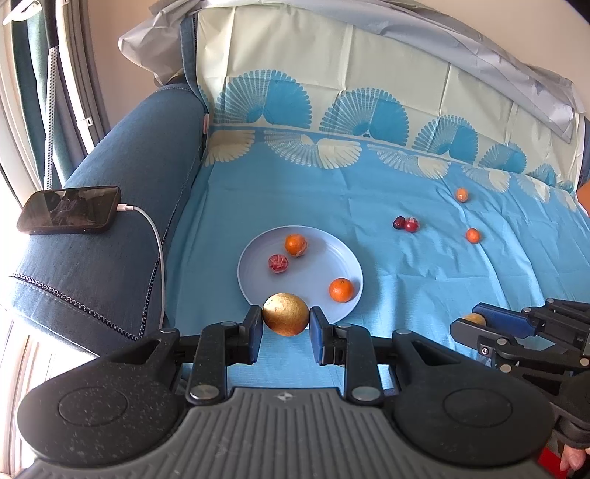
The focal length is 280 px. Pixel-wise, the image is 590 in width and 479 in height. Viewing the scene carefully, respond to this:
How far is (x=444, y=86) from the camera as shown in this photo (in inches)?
24.94

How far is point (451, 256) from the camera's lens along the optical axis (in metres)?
0.510

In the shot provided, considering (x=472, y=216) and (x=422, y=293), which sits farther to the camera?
(x=472, y=216)

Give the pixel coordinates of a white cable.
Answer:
(162, 270)

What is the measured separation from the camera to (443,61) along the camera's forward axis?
0.581 metres

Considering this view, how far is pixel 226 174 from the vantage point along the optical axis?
61.6 centimetres

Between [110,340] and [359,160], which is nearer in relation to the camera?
[110,340]

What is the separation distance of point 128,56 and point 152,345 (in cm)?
78.0

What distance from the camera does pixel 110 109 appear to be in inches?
32.02

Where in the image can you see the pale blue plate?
(316, 265)

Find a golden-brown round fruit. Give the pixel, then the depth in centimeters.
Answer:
(285, 314), 14.3 centimeters

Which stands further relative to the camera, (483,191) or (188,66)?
(483,191)

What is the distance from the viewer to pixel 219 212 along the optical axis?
52.4 cm

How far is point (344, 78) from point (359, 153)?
21.9 cm

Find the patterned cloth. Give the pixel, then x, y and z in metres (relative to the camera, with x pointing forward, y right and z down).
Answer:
(405, 280), at (0.457, 0.210, 0.061)

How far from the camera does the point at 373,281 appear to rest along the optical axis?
0.456 metres

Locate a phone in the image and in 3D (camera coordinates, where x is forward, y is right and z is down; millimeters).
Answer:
[70, 214], at (271, -279, -40)

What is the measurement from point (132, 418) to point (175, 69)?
85.3 centimetres

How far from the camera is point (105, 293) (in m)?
0.261

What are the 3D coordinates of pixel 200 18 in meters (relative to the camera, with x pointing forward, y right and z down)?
(0.504, -0.228, -0.596)

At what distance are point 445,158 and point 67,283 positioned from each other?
3.303ft

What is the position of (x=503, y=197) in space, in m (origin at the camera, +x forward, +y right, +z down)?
(0.684, 0.706, -0.159)
